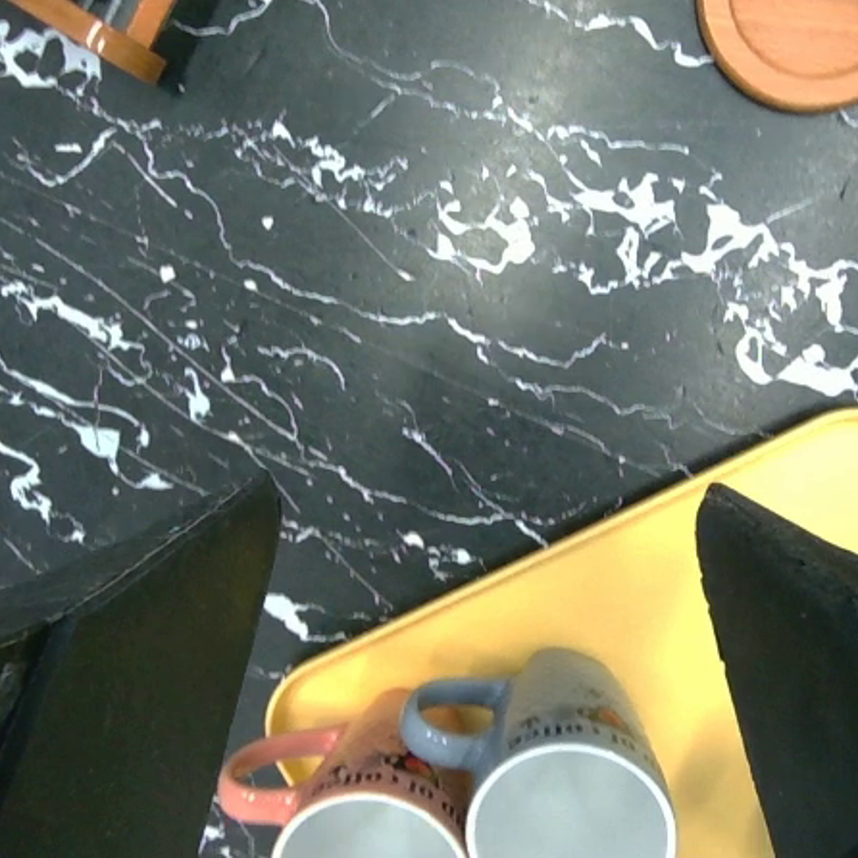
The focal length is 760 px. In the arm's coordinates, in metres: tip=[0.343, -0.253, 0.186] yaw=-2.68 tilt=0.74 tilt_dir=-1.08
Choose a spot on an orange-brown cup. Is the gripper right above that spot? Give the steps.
Orange-brown cup: pixel (376, 801)
Where the gripper would land: (502, 395)
Offset right in the image ≈ -0.040 m
Offset up in the image ≈ -0.124 m
Image right, in the arm's axes = (cos(yaw), sin(yaw)) = (cos(-2.68), sin(-2.68)) = (-0.895, -0.445)
Image up, in the arm's axes = (-sin(yaw), cos(yaw)) = (0.445, -0.895)
Move = offset right × image right + offset up × image up = -0.040 × (-0.895, -0.445) + (-0.124) × (0.445, -0.895) = (-0.019, 0.129) m
Goal = tip + move = (0.343, -0.253) + (-0.019, 0.129) = (0.324, -0.124) m
Distance to move = √((-0.019)² + 0.129²) = 0.130 m
Lined up (within 0.02 m)? 0.130 ≥ 0.02, so no
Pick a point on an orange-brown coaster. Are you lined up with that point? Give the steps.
Orange-brown coaster: pixel (810, 20)
Where the gripper would land: (502, 395)
Offset right in the image ≈ 0.116 m
Offset up in the image ≈ 0.145 m
Image right, in the arm's axes = (cos(yaw), sin(yaw)) = (cos(-2.68), sin(-2.68)) = (-0.895, -0.445)
Image up, in the arm's axes = (-sin(yaw), cos(yaw)) = (0.445, -0.895)
Move = offset right × image right + offset up × image up = 0.116 × (-0.895, -0.445) + 0.145 × (0.445, -0.895) = (-0.039, -0.181) m
Goal = tip + move = (0.343, -0.253) + (-0.039, -0.181) = (0.304, -0.434) m
Distance to move = √((-0.039)² + (-0.181)²) = 0.185 m
Lined up (within 0.02 m)? 0.185 ≥ 0.02, so no
